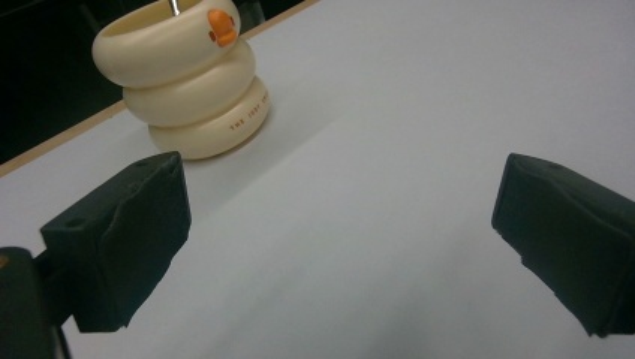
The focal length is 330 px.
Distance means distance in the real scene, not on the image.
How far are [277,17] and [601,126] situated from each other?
500 mm

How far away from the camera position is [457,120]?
0.716ft

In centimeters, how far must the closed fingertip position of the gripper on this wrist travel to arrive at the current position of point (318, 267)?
7.4

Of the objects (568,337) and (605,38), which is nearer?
(568,337)

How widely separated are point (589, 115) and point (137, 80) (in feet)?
0.91

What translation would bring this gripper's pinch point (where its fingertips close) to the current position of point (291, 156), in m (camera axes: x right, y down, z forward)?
(-0.024, -0.012, 0.126)

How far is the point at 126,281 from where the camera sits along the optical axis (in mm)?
67

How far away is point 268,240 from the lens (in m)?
0.18

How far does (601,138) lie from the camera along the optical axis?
0.18m

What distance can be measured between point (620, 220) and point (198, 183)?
22.7cm

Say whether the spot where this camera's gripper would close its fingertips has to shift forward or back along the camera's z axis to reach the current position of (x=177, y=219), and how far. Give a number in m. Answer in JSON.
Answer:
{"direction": "back", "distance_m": 0.023}

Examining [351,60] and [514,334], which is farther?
[351,60]

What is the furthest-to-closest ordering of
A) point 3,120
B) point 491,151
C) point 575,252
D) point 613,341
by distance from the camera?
point 3,120, point 491,151, point 613,341, point 575,252

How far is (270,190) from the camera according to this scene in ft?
0.70

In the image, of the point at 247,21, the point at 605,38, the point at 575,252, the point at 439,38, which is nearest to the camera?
the point at 575,252

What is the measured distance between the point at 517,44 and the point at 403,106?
122 millimetres

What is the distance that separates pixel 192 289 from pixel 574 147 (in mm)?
221

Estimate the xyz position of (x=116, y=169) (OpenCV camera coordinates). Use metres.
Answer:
(-0.176, -0.009, 0.282)

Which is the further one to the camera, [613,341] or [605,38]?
[605,38]

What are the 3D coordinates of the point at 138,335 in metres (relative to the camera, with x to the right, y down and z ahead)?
(-0.088, 0.077, 0.159)

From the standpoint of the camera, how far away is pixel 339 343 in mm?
134

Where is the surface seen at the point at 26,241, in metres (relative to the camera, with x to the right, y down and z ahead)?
(-0.215, 0.046, 0.238)

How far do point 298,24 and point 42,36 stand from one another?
3.897ft

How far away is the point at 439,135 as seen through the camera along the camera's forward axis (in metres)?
0.21

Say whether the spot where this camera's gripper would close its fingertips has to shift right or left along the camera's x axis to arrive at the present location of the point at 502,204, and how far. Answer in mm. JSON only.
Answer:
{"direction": "right", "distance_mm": 46}

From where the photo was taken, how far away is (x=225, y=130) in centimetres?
23.9

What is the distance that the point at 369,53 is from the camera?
0.33 m
